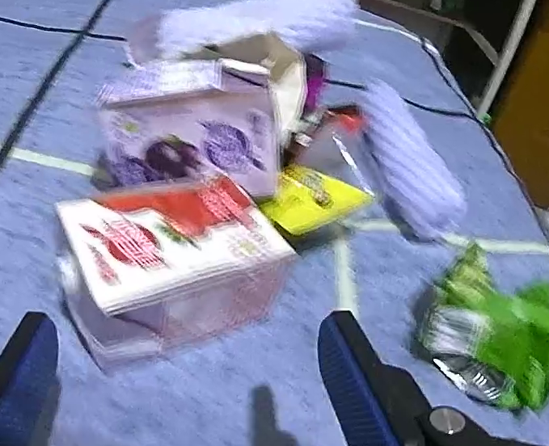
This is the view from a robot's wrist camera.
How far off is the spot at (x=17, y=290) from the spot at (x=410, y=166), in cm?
about 19.9 cm
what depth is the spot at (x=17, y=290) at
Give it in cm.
about 16.7 cm
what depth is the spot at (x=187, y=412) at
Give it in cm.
about 15.5 cm
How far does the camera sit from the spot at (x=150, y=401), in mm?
about 154 mm
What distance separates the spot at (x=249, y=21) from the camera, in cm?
about 25.4 cm
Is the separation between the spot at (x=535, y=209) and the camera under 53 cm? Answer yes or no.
yes
